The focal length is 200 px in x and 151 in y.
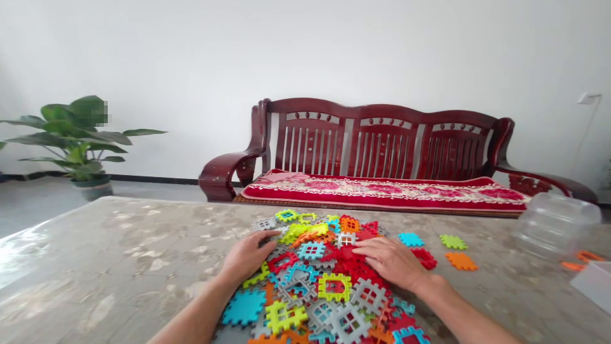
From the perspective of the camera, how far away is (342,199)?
0.921m

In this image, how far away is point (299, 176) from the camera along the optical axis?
1.313 meters

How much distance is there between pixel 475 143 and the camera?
1.248m

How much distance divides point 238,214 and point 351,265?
1.190 ft

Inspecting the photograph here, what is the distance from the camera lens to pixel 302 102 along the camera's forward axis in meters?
1.297

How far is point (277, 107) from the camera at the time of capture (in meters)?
1.309

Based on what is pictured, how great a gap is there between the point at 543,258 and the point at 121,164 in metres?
2.167

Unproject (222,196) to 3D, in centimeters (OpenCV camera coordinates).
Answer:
(-35.5, 14.4, 95.1)

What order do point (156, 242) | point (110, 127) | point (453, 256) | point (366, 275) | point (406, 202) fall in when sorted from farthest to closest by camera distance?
point (110, 127) > point (406, 202) > point (156, 242) > point (453, 256) > point (366, 275)

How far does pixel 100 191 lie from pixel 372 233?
80.35 inches

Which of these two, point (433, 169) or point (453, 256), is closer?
point (453, 256)

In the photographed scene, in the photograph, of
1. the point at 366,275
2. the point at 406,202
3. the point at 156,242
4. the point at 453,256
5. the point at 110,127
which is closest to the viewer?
the point at 366,275

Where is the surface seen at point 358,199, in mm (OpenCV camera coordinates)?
(253, 176, 917)

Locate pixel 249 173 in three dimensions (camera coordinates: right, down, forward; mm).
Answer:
(-317, 9, 1220)

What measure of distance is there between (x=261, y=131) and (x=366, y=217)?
1018mm

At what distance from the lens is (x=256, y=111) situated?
4.255 feet

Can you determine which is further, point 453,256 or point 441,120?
point 441,120

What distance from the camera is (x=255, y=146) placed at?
4.471 ft

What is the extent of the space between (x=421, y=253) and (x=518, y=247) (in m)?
0.283

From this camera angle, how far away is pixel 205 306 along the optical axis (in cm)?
28.9

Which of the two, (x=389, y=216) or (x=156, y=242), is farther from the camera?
(x=389, y=216)

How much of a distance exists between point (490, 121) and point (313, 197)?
1.411 metres

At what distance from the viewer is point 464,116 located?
1.200 metres
